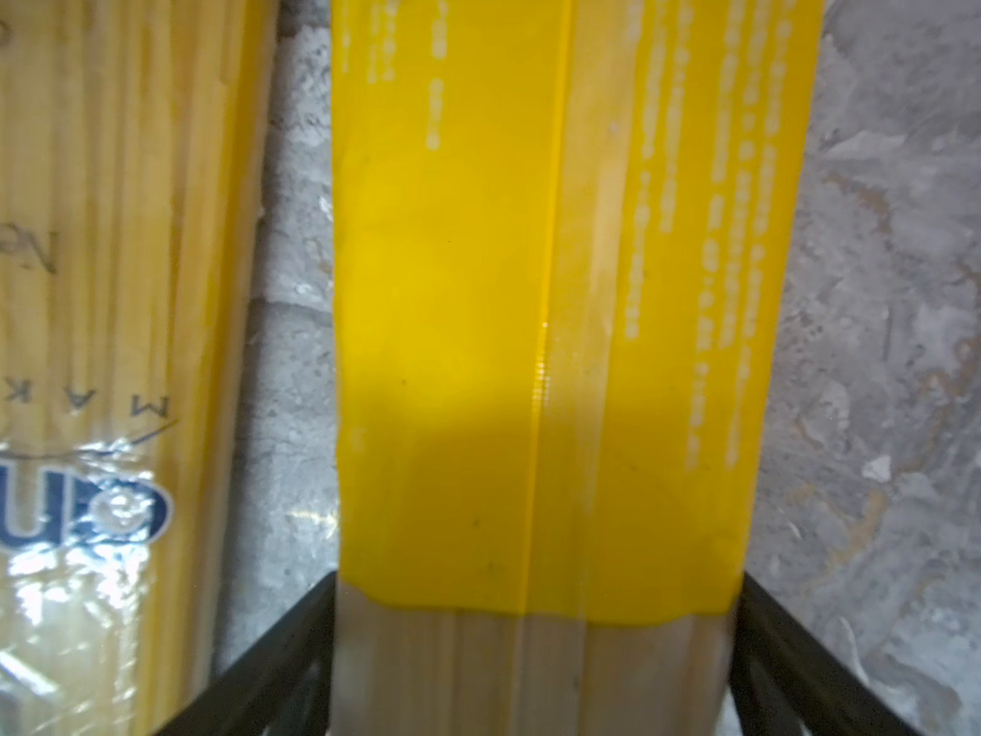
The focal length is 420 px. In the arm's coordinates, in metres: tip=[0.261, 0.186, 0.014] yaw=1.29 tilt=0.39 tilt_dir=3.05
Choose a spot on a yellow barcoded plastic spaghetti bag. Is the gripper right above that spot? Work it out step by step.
Yellow barcoded plastic spaghetti bag: pixel (117, 80)
Where the gripper would land: (528, 580)
Offset right in the picture ≈ -0.068 m
Offset up in the picture ≈ 0.096 m
Picture right, in the arm's axes = (cos(yaw), sin(yaw)) = (cos(1.29), sin(1.29)) = (0.277, 0.961)
Picture up, in the arm's axes = (-sin(yaw), cos(yaw)) = (-0.961, 0.277)
Move = offset right * picture right + offset up * picture up = -0.068 * (0.277, 0.961) + 0.096 * (-0.961, 0.277) = (-0.111, -0.039) m
Target = tip + move = (0.261, 0.186) + (-0.111, -0.039) = (0.150, 0.147) m
Distance to move = sqrt((-0.111)^2 + (-0.039)^2) = 0.118 m
Lined up (within 0.02 m)? 0.118 >= 0.02, so no
